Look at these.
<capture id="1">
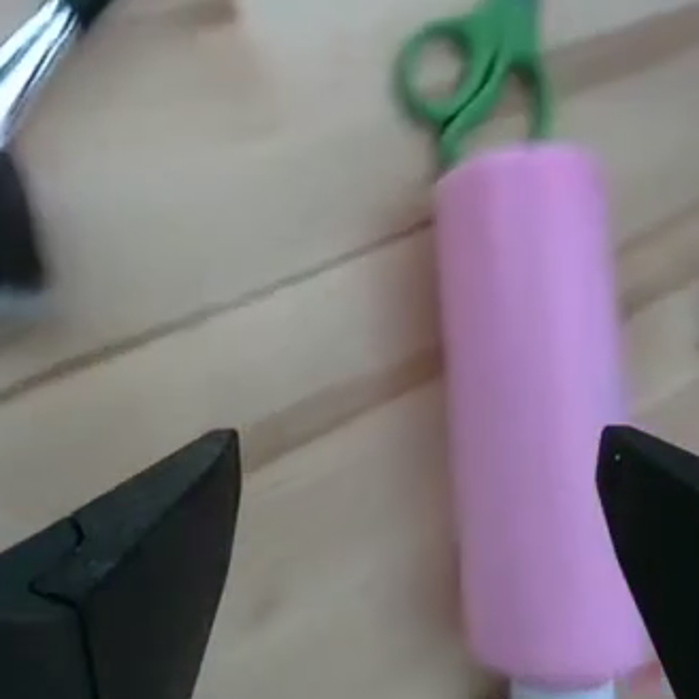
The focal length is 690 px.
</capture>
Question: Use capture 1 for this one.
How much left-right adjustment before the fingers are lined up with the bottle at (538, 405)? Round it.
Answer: Right 3 cm

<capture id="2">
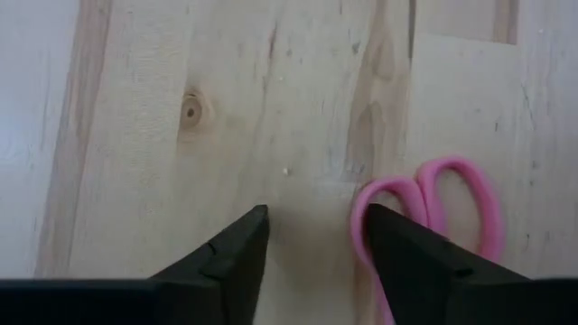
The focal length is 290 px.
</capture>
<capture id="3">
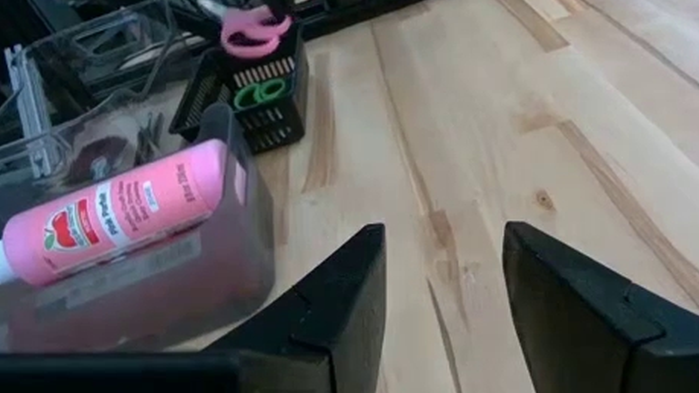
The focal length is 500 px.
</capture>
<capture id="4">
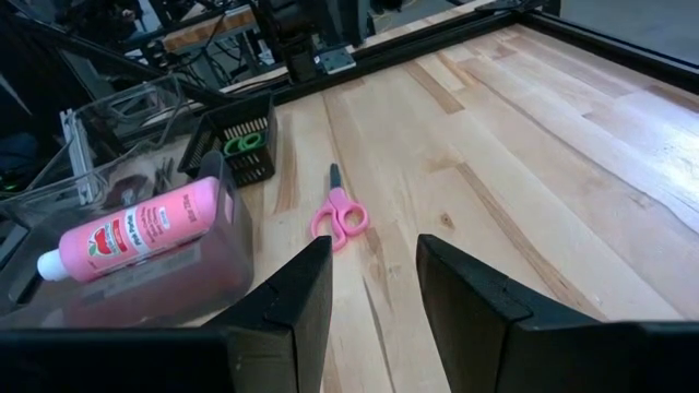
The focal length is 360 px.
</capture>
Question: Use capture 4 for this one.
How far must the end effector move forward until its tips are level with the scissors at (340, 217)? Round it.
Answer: 23 cm

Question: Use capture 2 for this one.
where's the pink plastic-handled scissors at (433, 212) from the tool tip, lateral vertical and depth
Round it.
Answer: Right 4 cm, then up 0 cm, then back 0 cm

